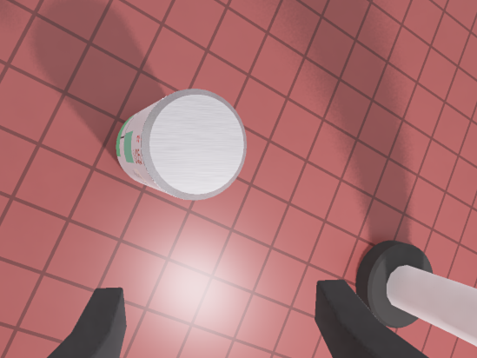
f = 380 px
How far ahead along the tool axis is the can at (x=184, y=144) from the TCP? 3.9in forward.
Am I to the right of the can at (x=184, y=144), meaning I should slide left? Yes
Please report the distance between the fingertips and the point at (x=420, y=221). The point at (x=420, y=221) is 15.5in away.
